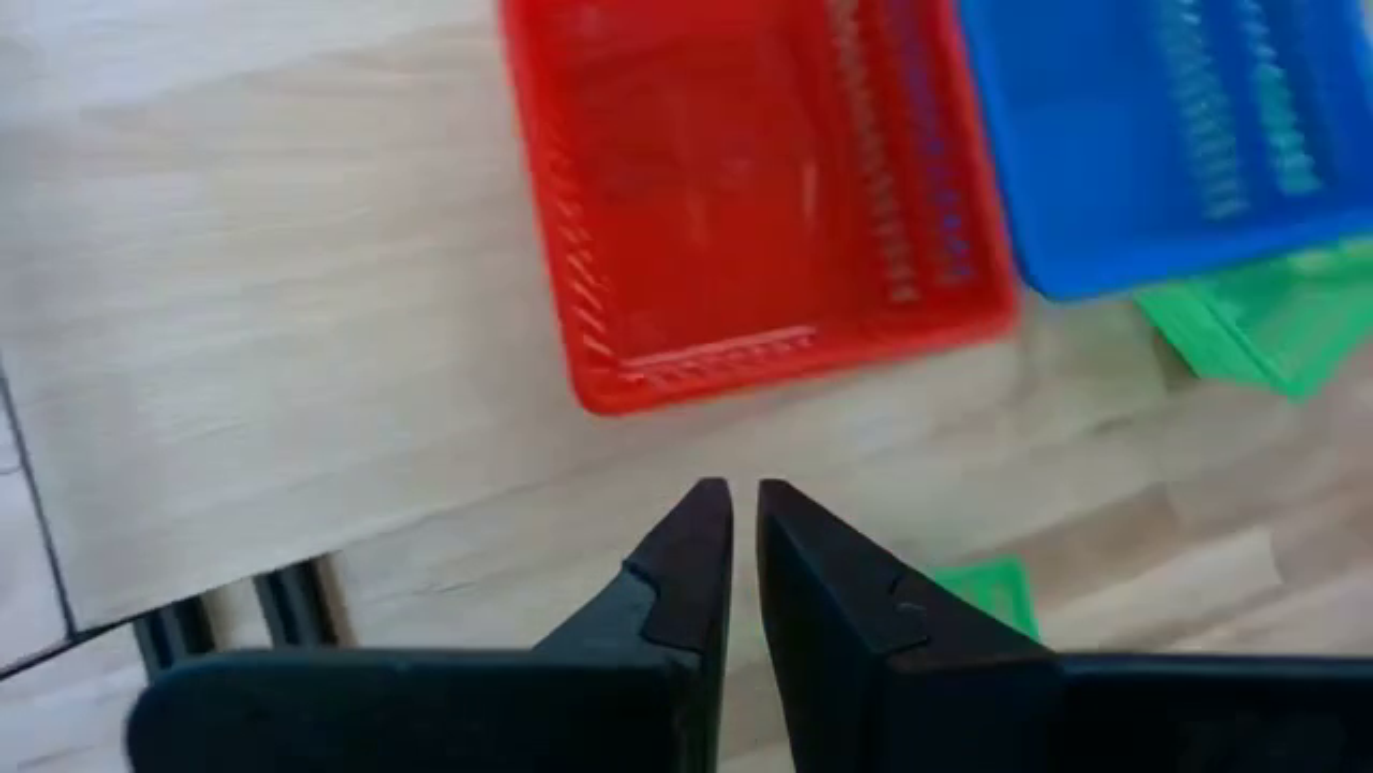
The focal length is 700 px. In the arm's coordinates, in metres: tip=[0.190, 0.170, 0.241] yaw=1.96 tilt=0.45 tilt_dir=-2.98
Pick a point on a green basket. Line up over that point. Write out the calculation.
Green basket: at (1266, 323)
Going straight down, the gripper lands at: (658, 474)
Offset right in the picture: about 0.355 m
Offset up in the picture: about 0.087 m
Picture right, in the arm's axes = (cos(yaw), sin(yaw)) = (cos(1.96), sin(1.96)) = (-0.379, 0.925)
Picture up, in the arm's axes = (-sin(yaw), cos(yaw)) = (-0.925, -0.379)
Move = offset right * picture right + offset up * picture up = 0.355 * (-0.379, 0.925) + 0.087 * (-0.925, -0.379) = (-0.215, 0.295) m
Goal = tip + move = (0.190, 0.170) + (-0.215, 0.295) = (-0.025, 0.465) m
Length of the move = sqrt((-0.215)^2 + 0.295^2) = 0.365 m
Lined up already (within 0.02 m)? 0.365 >= 0.02, so no
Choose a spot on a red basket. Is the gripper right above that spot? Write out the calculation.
Red basket: at (769, 211)
Going straight down, the gripper lands at: (658, 474)
Offset right in the picture: about 0.027 m
Offset up in the picture: about 0.089 m
Picture right, in the arm's axes = (cos(yaw), sin(yaw)) = (cos(1.96), sin(1.96)) = (-0.379, 0.925)
Picture up, in the arm's axes = (-sin(yaw), cos(yaw)) = (-0.925, -0.379)
Move = offset right * picture right + offset up * picture up = 0.027 * (-0.379, 0.925) + 0.089 * (-0.925, -0.379) = (-0.093, -0.009) m
Goal = tip + move = (0.190, 0.170) + (-0.093, -0.009) = (0.097, 0.161) m
Length of the move = sqrt((-0.093)^2 + (-0.009)^2) = 0.093 m
Lined up (within 0.02 m)? 0.093 >= 0.02, so no
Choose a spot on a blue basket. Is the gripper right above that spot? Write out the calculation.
Blue basket: at (1180, 108)
Going straight down, the gripper lands at: (658, 474)
Offset right in the picture: about 0.175 m
Offset up in the picture: about 0.131 m
Picture right, in the arm's axes = (cos(yaw), sin(yaw)) = (cos(1.96), sin(1.96)) = (-0.379, 0.925)
Picture up, in the arm's axes = (-sin(yaw), cos(yaw)) = (-0.925, -0.379)
Move = offset right * picture right + offset up * picture up = 0.175 * (-0.379, 0.925) + 0.131 * (-0.925, -0.379) = (-0.188, 0.112) m
Goal = tip + move = (0.190, 0.170) + (-0.188, 0.112) = (0.002, 0.282) m
Length of the move = sqrt((-0.188)^2 + 0.112^2) = 0.219 m
Lined up (within 0.02 m)? 0.219 >= 0.02, so no
